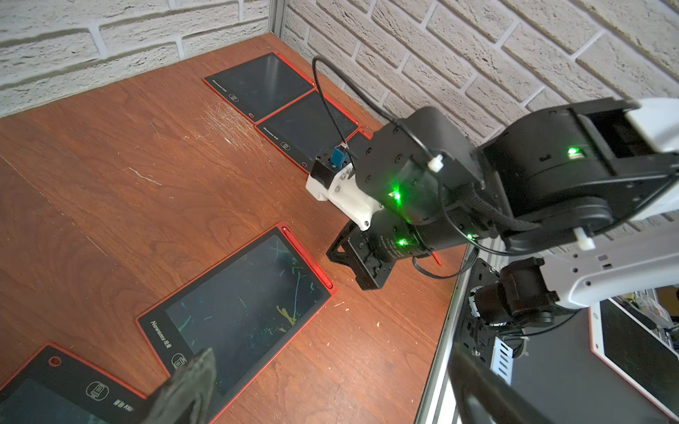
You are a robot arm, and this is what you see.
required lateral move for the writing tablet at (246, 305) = Left
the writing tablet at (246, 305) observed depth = 32.5 centimetres
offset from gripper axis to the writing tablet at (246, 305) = Left: 12.0 centimetres and down: 15.8 centimetres
